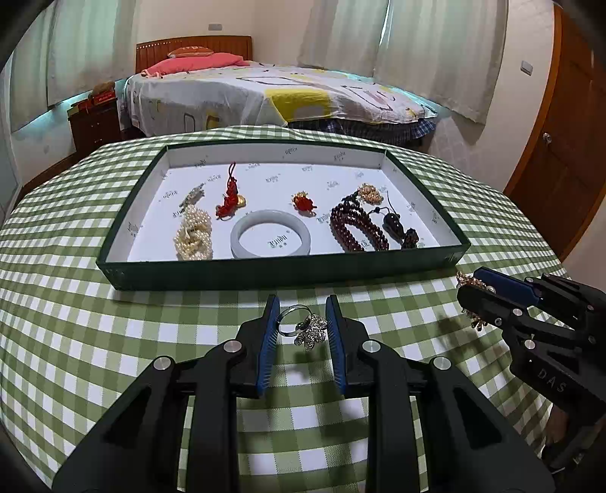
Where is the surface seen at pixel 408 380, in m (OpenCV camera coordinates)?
(0.035, 0.045, 0.063)

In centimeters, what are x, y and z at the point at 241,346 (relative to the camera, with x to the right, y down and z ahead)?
(-2.2, 3.6, 7.6)

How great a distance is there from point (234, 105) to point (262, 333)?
592 millimetres

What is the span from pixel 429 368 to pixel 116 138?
2.260m

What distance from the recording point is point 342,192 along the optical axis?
27.8cm

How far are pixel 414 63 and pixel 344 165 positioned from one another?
60.07 inches

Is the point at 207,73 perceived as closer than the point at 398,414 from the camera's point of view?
No

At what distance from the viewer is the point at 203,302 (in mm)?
154

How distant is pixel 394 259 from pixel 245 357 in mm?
137

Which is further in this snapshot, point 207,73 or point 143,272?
point 207,73

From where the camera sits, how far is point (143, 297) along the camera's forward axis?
0.145 metres

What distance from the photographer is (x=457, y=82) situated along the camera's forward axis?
0.991 metres

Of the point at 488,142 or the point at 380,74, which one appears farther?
the point at 380,74

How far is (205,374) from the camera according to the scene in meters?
0.062

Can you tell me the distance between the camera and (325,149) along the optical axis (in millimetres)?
312

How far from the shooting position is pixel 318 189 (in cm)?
27.4

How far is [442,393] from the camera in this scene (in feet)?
0.164
